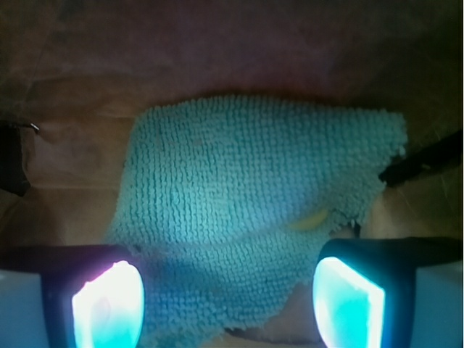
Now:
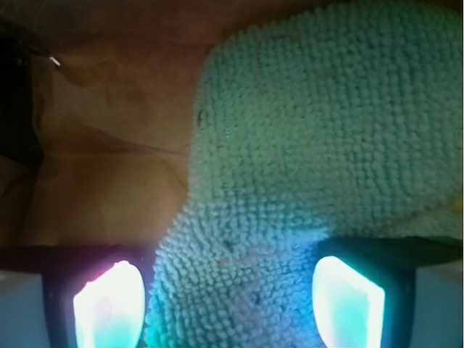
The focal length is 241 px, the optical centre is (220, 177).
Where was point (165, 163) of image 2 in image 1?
[112, 190]
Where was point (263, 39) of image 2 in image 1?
[161, 115]
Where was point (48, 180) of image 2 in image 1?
[33, 202]
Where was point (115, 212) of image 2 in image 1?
[78, 224]
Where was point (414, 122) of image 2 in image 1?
[246, 173]
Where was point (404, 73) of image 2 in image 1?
[239, 142]
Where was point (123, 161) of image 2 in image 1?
[83, 189]
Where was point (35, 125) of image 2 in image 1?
[22, 166]
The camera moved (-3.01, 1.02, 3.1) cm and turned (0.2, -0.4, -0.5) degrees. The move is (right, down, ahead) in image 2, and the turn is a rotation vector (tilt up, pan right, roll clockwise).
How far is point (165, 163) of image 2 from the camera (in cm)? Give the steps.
Match in image 1: (112, 190)
Lens distortion: small
With the camera's turn undone = (112, 190) rotated by (-0.2, 0.4, 0.5) degrees = (114, 190)
Parallax in x = 114 - 165 = -51 px
Pixels from centre = 114 - 220 = -106 px
Depth = (focal length · move right - pixels from centre · move ahead) / parallax = (241 · (-3.01) - (-106) · 3.1) / (-51) = (-725.41 - (-328.6)) / (-51) = -396.81 / (-51) = 7.8 cm
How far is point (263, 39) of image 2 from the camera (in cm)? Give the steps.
Match in image 1: (161, 115)
Lens distortion: small
With the camera's turn undone = (161, 115) rotated by (-0.2, 0.4, 0.5) degrees = (163, 115)
Parallax in x = 163 - 263 = -100 px
Pixels from centre = 163 - 220 = -57 px
Depth = (focal length · move right - pixels from centre · move ahead) / parallax = (241 · (-3.01) - (-57) · 3.1) / (-100) = (-725.41 - (-176.7)) / (-100) = -548.71 / (-100) = 5.5 cm
